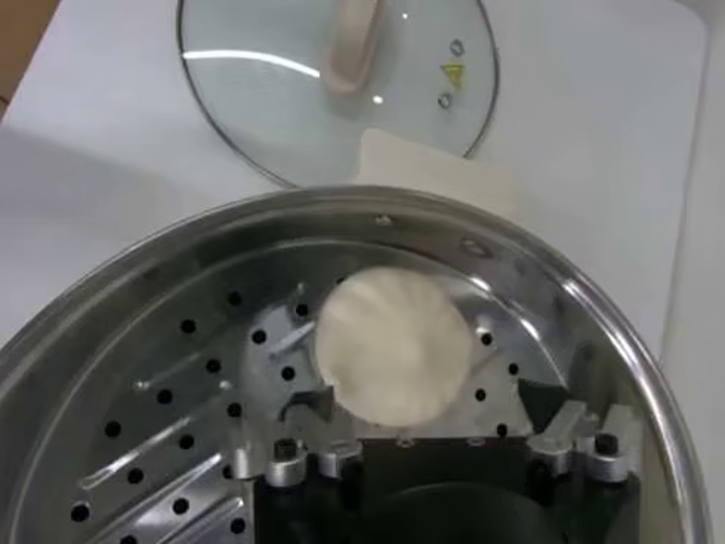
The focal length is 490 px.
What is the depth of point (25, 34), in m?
1.012
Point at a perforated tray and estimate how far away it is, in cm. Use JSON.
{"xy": [166, 427], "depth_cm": 22.4}
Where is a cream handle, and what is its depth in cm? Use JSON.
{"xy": [354, 42], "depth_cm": 37.9}
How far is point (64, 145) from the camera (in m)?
0.366
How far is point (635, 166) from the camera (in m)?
0.497
